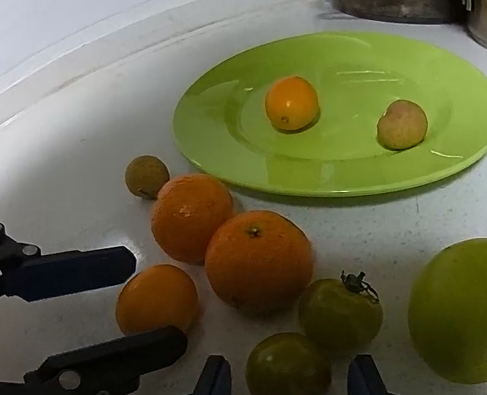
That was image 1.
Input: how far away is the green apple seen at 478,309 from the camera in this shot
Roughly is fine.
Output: 87 millimeters
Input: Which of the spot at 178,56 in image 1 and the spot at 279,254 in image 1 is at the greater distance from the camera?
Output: the spot at 178,56 in image 1
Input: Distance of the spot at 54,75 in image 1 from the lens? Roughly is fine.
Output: 452 millimeters
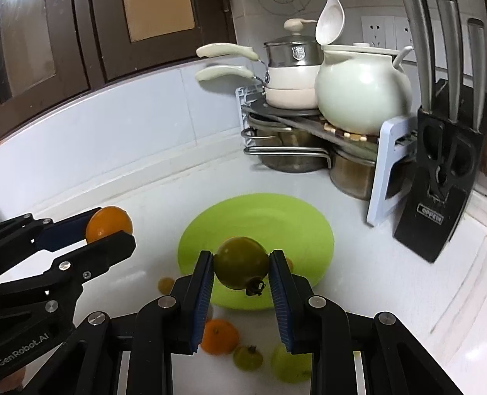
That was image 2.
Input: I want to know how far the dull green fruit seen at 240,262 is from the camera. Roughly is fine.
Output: 111 millimeters
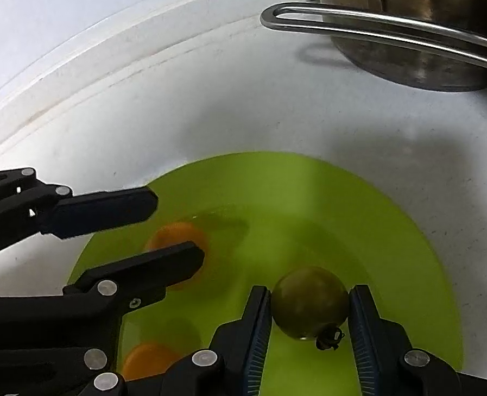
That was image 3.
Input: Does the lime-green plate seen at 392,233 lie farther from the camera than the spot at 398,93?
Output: no
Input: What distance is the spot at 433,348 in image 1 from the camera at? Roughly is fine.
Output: 95 millimeters
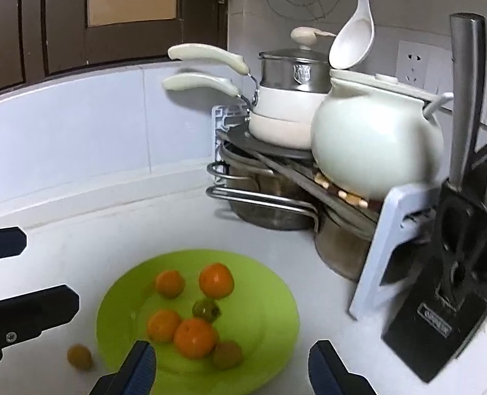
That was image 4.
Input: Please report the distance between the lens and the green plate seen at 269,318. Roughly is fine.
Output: 317 millimeters
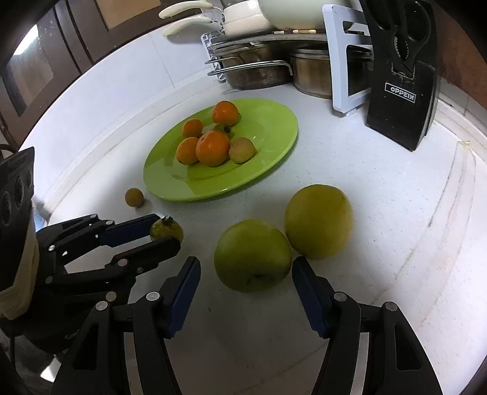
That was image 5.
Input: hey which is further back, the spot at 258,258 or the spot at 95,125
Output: the spot at 95,125
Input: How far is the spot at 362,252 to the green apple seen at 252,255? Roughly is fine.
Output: 89 millimeters
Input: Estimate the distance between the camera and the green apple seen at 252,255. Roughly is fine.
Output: 100 millimeters
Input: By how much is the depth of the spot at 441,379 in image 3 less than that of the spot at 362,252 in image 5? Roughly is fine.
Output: 63 millimeters
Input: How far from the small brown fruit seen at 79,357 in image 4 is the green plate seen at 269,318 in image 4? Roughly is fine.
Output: 205 millimeters
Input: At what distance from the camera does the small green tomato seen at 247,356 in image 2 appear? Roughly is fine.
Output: 192 millimeters
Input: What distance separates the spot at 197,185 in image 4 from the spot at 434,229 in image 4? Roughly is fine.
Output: 465 millimeters
